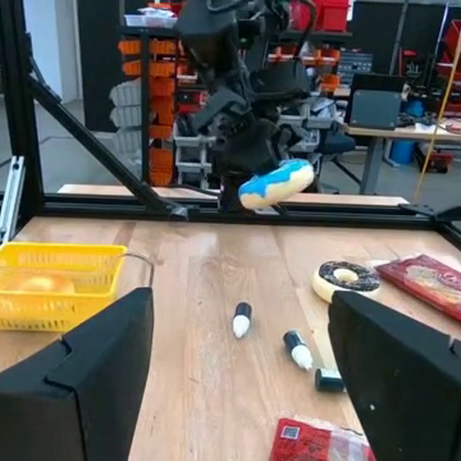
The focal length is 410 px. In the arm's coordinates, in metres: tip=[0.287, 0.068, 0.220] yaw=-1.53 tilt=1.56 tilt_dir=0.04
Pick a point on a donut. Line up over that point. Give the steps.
Donut: pixel (338, 275)
Going straight down, the gripper lands: below the picture
Gap right in the picture ≈ 0.167 m
Gap up in the picture ≈ 0.373 m
Picture right, in the arm's axes = (cos(yaw), sin(yaw)) = (cos(-1.53), sin(-1.53)) = (0.041, -0.999)
Picture up, in the arm's axes = (-sin(yaw), cos(yaw)) = (0.999, 0.041)
Move = gap right · picture right + gap up · picture up = 0.167 · (0.041, -0.999) + 0.373 · (0.999, 0.041) = (0.379, -0.152) m
New position = tip + move = (0.287, 0.068) + (0.379, -0.152) = (0.666, -0.084) m
Length of the move = √(0.379² + (-0.152)²) = 0.408 m
Lined up to begin with (within 0.02 m)? 0.408 ≥ 0.02, so no
